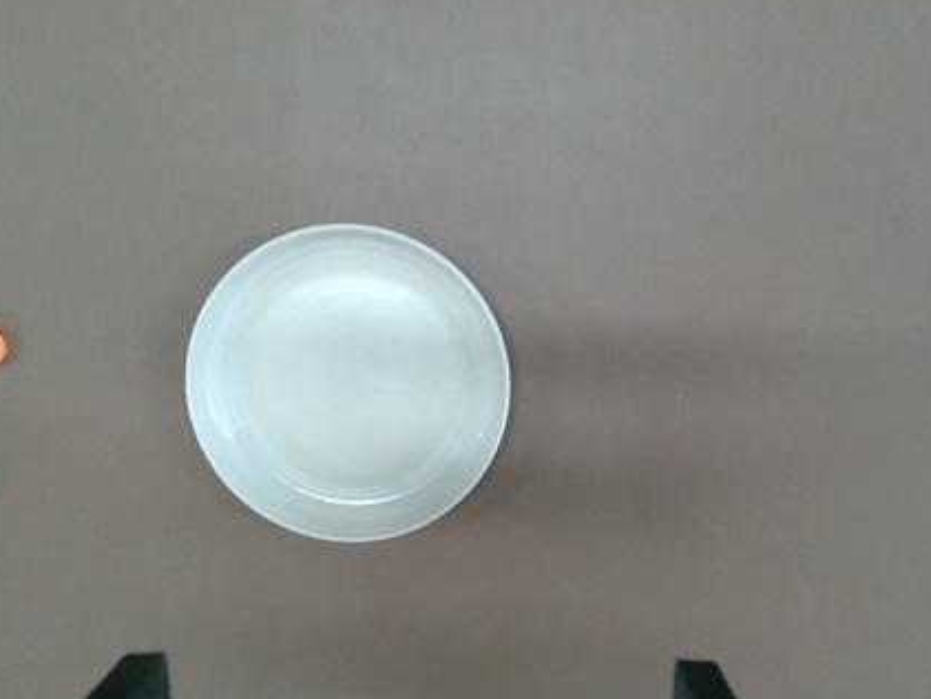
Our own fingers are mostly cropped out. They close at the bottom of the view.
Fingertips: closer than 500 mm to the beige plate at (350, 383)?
yep

